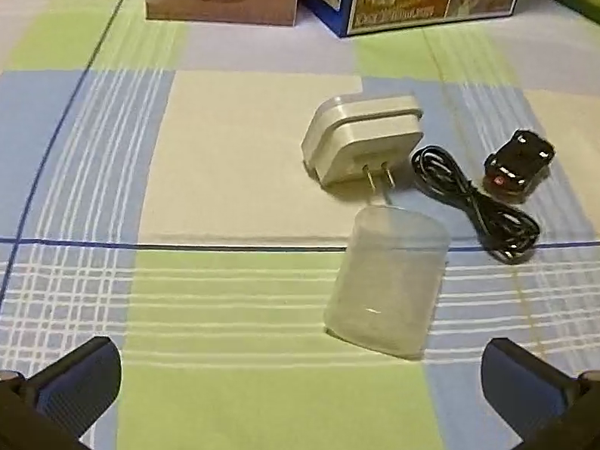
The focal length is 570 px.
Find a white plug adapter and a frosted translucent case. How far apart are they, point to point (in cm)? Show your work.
White plug adapter: pixel (363, 140), depth: about 30.5 cm
Frosted translucent case: pixel (386, 283), depth: about 30.1 cm
Difference in the image plane: about 7.9 cm
Depth difference = 30.5 - 30.1 = 0.4 cm
Total distance = sqrt(difference in the image plane^2 + depth difference^2) = sqrt(7.9^2 + 0.4^2) = 7.9 cm
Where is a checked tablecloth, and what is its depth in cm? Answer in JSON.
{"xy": [242, 431], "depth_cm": 23.4}
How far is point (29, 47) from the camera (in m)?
0.42
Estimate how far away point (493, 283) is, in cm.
30.7
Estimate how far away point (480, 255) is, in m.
0.32
